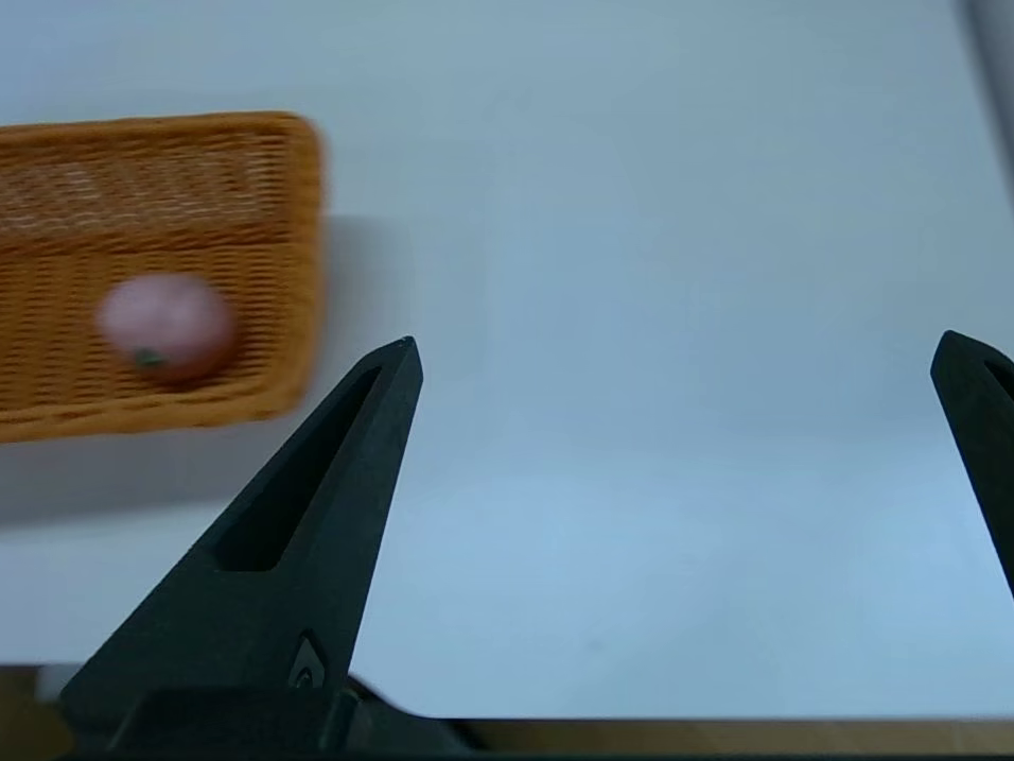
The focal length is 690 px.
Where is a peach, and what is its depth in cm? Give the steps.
Position in the image: (164, 328)
Edges: (136, 368), (205, 281)
Size in pixels = √((205 − 136)² + (368 − 281)²) = 111 px
Real size ≈ 6.2 cm
Distance from the camera = focal length × real size ÷ size in pixels = 690 × 6.2 ÷ 111 = 38.5 cm
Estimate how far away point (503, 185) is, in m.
0.496
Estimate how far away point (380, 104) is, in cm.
51.2
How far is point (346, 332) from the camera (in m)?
0.436
